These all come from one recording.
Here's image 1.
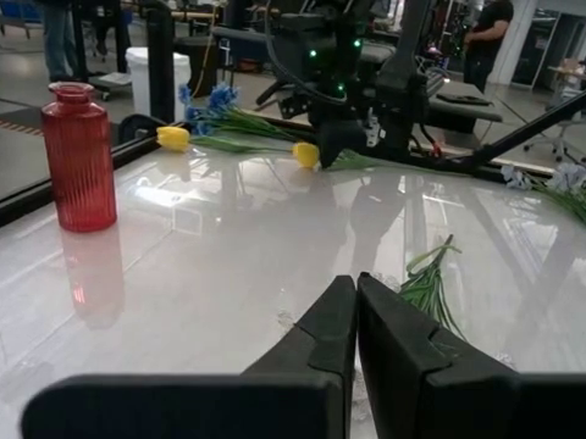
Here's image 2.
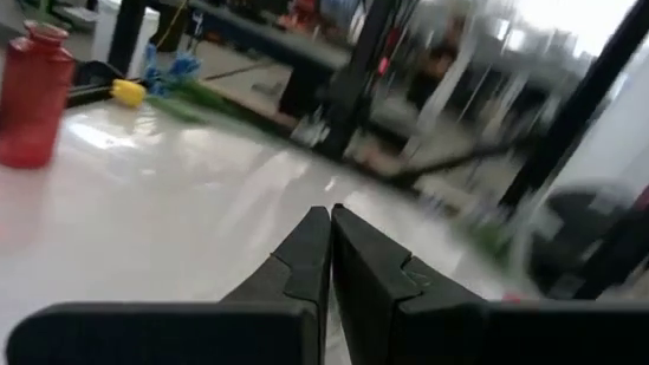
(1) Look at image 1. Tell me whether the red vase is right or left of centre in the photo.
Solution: Left
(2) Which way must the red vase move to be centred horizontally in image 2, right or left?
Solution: Right
